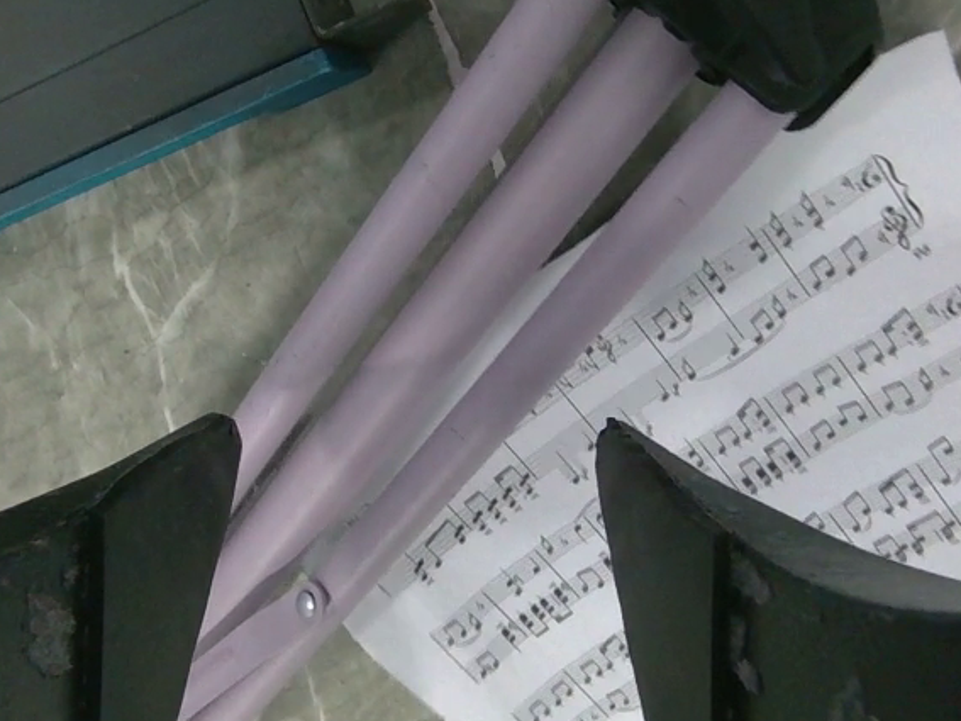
Q1. distance from camera to the page?
A1. approx. 19.0 cm

Q2. In the photo, does the page appear to the left of the hand?
A2. nope

